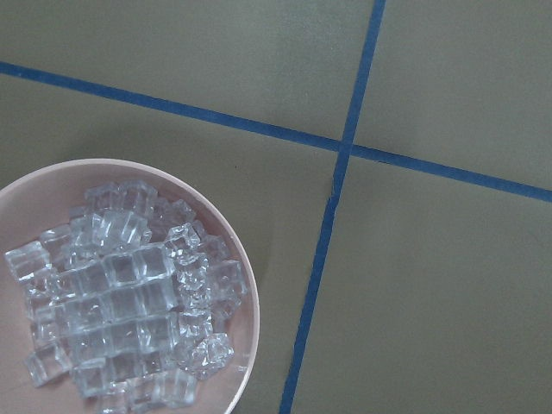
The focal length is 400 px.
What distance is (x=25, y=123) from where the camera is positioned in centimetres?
34.5

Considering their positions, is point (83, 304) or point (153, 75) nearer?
point (83, 304)

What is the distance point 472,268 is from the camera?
0.350 metres

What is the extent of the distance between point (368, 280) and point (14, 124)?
33.7cm

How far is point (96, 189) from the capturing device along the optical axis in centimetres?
29.0

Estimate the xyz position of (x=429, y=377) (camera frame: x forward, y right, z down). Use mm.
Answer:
(348, 133, 150)

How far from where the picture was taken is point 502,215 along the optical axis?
352mm

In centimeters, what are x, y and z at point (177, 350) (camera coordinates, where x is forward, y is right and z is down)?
(29.2, -7.3, 10.6)

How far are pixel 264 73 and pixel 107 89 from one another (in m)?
0.137

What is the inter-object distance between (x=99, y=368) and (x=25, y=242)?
108 mm

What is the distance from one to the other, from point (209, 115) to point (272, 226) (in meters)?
0.112

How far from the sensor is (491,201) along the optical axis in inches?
13.84

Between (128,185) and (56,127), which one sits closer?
(128,185)

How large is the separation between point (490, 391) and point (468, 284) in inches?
3.78

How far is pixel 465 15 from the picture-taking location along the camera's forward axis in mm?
353

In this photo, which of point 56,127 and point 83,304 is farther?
point 56,127

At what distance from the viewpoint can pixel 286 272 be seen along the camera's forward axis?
34.7 cm

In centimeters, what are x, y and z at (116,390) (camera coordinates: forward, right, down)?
(29.2, -11.8, 13.6)

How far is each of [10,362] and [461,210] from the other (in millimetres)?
377

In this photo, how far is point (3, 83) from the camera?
0.346m

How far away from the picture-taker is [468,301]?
1.148 feet
